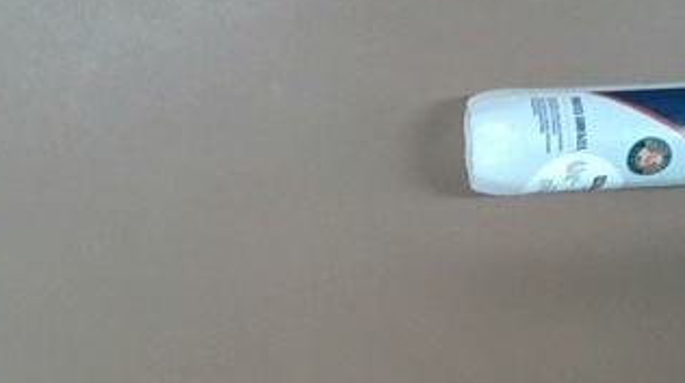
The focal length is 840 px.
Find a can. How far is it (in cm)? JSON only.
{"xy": [675, 135], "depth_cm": 56.0}
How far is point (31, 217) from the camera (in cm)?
65.5
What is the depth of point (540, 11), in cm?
62.6
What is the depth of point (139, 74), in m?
0.64
